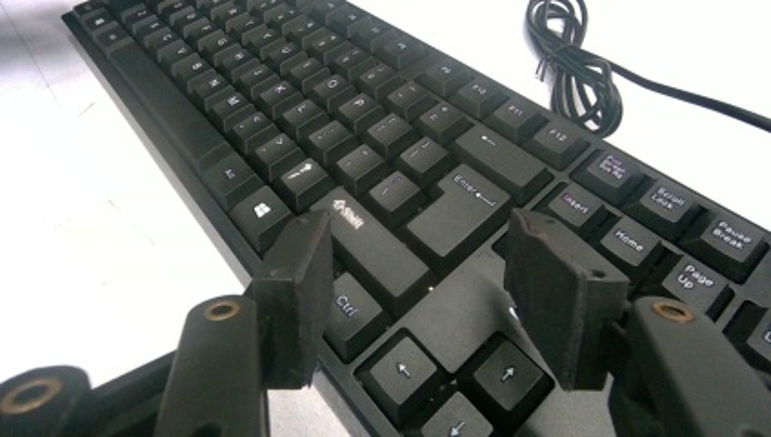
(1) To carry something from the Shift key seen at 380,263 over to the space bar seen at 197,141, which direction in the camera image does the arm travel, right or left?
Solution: left
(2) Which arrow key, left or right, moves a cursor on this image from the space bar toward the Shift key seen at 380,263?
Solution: right
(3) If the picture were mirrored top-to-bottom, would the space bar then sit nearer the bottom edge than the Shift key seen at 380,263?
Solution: yes
